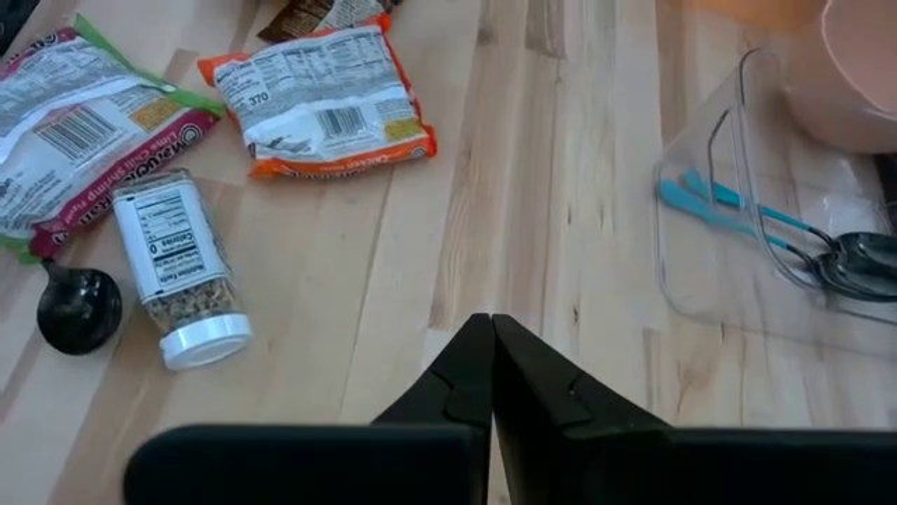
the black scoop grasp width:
47 mm
